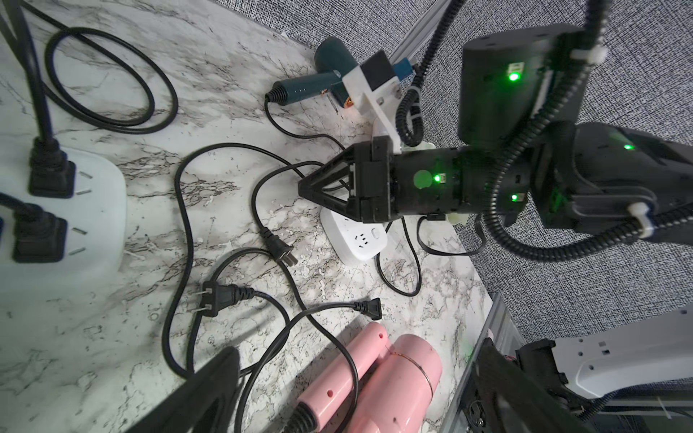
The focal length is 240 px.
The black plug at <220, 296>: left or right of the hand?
Left.

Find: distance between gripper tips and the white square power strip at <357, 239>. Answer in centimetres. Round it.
25 centimetres.

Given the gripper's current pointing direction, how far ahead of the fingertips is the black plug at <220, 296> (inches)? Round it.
4 inches.

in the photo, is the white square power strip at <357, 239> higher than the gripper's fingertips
Yes.

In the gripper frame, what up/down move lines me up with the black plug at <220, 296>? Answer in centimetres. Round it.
Move the gripper 6 centimetres down.

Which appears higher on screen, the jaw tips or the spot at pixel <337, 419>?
The jaw tips are higher in the image.

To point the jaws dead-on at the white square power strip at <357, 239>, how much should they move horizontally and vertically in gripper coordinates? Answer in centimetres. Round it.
Right: 1 centimetre / down: 9 centimetres.

